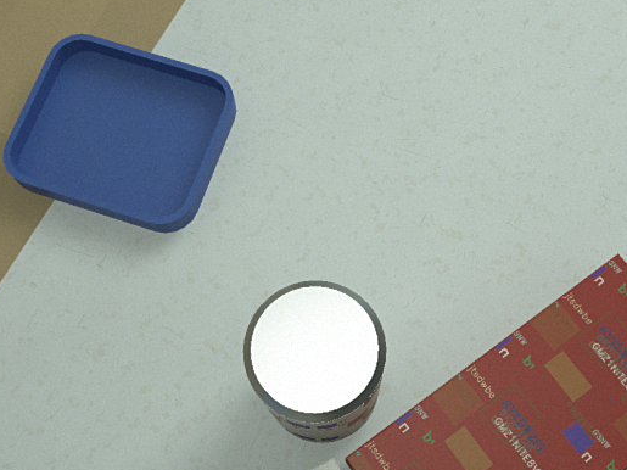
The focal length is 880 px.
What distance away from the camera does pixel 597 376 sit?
475 mm

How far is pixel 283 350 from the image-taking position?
402mm

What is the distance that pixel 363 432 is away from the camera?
1.669 feet

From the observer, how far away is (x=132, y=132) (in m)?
0.569

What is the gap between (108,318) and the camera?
0.536 metres

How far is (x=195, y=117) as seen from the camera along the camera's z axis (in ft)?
1.873

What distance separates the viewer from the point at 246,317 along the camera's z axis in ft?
1.747

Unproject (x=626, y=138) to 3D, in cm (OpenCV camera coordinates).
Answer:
(20.0, -6.2, 55.8)

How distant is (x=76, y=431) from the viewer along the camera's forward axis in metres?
0.516

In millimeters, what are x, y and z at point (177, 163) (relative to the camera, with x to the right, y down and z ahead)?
(-86, -45, 561)

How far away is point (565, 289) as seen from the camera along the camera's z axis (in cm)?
53.0

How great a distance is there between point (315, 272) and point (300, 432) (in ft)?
0.371

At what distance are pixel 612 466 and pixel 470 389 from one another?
84mm

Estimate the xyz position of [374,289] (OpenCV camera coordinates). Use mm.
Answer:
(37, 33, 534)
